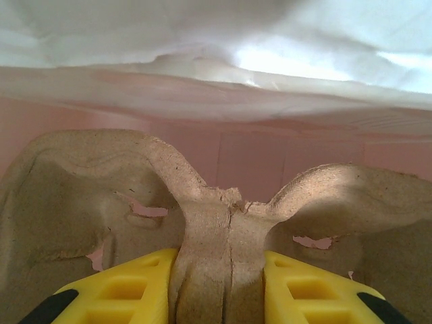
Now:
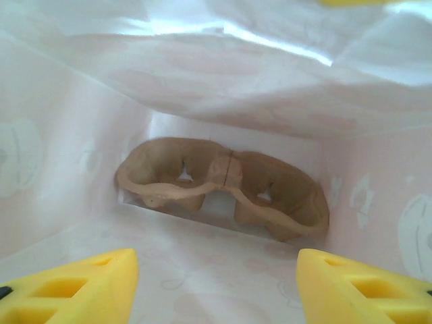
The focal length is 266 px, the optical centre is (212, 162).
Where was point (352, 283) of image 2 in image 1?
on the gripper
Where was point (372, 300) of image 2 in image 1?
on the gripper
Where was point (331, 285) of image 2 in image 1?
on the gripper
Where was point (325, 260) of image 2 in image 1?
on the gripper
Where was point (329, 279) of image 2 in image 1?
on the gripper
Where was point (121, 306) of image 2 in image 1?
on the gripper
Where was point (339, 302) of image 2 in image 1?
on the gripper
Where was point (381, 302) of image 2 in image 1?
on the gripper
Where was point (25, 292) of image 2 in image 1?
on the gripper
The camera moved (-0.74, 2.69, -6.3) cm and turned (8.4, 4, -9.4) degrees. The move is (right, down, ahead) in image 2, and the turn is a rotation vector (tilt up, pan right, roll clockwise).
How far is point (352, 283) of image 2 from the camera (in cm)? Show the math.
Same point in image 1: it moves with the camera, so can't triangulate
Estimated depth ≈ 6.9 cm
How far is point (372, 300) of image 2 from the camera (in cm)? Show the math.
Same point in image 1: it moves with the camera, so can't triangulate
Estimated depth ≈ 5.9 cm
